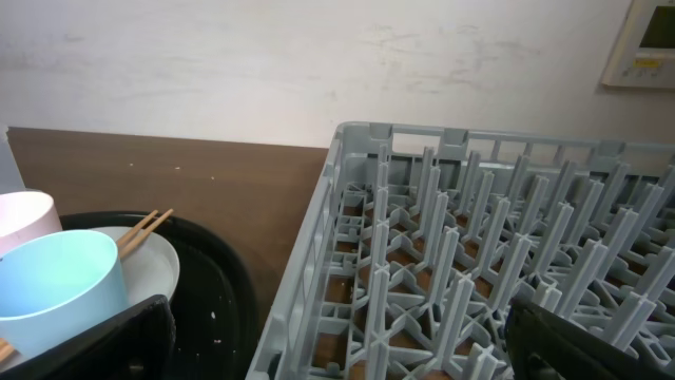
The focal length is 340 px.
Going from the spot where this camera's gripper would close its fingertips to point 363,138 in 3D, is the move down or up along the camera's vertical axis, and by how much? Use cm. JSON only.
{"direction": "up", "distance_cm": 10.1}

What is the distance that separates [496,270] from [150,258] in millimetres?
350

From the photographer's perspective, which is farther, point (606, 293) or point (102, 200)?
point (102, 200)

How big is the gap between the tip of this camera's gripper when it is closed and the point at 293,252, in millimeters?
131

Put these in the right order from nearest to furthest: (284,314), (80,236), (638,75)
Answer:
1. (284,314)
2. (80,236)
3. (638,75)

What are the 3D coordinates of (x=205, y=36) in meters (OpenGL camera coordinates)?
(-0.215, 0.254, -0.566)

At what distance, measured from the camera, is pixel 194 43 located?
574 millimetres

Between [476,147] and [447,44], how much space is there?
174 millimetres

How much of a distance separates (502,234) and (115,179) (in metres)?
0.54

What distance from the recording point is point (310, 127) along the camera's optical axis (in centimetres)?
62.1

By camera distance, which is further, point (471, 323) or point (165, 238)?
point (165, 238)

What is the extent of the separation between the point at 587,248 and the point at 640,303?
5.7cm

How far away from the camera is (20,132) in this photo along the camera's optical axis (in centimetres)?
66.7

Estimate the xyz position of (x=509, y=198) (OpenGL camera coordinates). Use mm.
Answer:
(213, -12, -413)

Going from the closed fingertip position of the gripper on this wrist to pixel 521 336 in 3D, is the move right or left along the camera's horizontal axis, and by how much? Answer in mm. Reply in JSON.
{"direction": "right", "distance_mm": 48}

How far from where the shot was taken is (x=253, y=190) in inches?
19.49

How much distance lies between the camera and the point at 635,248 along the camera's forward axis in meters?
0.38

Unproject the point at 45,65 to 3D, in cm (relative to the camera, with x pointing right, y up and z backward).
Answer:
(-53.2, 22.7, -62.5)

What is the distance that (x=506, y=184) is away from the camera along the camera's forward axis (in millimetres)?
456

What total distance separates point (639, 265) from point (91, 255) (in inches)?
20.21

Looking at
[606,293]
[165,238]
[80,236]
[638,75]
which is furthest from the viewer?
[638,75]

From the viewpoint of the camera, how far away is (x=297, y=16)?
535mm

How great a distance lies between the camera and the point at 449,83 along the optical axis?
55.7 cm

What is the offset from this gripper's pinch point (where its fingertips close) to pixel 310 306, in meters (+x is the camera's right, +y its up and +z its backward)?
(-0.017, -0.048, -0.148)

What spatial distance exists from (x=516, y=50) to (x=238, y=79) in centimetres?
45.2

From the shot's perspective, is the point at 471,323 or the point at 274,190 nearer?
the point at 471,323

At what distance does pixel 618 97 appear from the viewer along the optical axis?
535 millimetres
